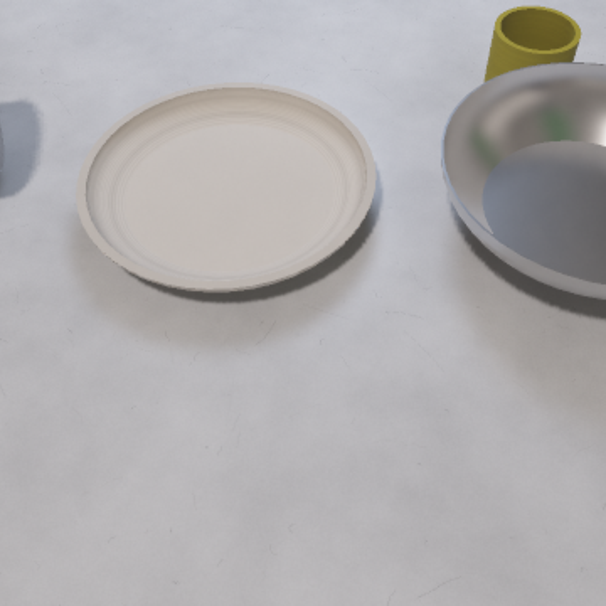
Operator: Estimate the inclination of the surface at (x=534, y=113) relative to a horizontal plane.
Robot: 45 deg
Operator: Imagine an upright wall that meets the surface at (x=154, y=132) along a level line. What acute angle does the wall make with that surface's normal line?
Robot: 30 deg
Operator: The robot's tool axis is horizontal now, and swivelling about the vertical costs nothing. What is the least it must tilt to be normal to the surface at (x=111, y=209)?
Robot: 63 deg
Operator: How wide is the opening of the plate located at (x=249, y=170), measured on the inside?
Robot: 13 cm
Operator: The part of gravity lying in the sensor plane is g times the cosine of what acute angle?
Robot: 53 deg
